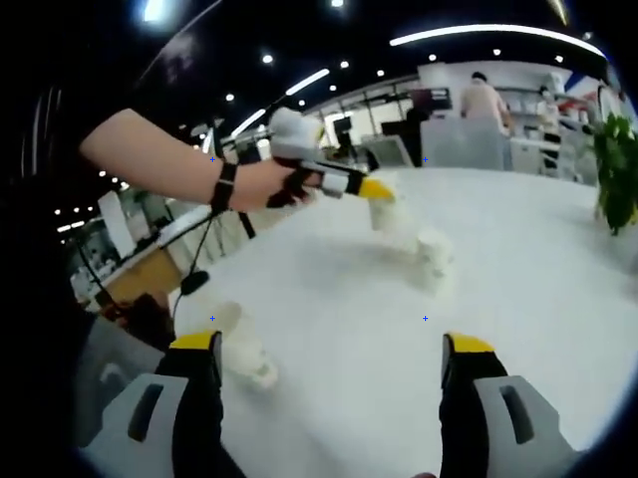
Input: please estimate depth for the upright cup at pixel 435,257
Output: Approx. 26 cm
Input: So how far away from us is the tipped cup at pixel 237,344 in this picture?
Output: Approx. 17 cm
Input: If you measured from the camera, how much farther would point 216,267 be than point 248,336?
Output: Approx. 38 cm
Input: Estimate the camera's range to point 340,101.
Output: Approx. 473 cm
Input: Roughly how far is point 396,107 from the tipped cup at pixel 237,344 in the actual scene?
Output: Approx. 586 cm
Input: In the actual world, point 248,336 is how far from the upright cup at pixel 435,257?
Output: Approx. 24 cm
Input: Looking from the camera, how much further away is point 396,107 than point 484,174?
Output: Approx. 375 cm
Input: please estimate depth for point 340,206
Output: Approx. 74 cm
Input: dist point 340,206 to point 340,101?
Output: Approx. 542 cm
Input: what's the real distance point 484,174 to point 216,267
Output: Approx. 107 cm
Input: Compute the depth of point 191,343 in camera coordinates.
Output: Approx. 8 cm
